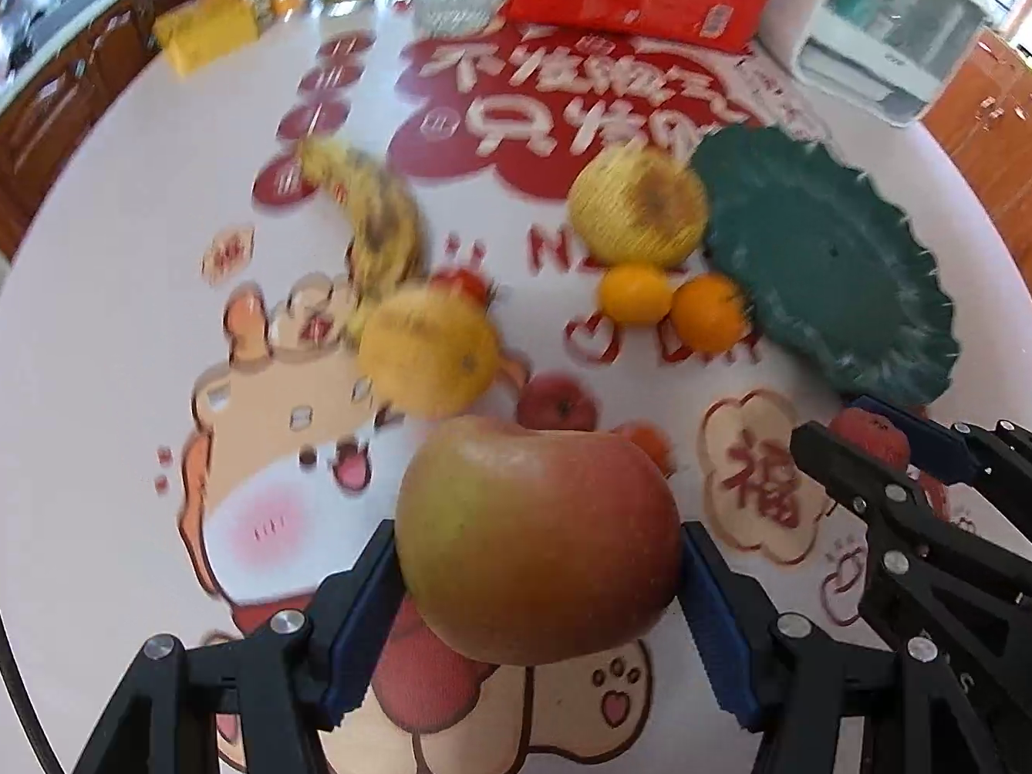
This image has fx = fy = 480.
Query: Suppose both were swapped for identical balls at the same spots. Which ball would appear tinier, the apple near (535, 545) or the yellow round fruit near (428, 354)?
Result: The yellow round fruit.
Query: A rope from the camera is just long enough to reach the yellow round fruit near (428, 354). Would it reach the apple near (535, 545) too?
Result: Yes.
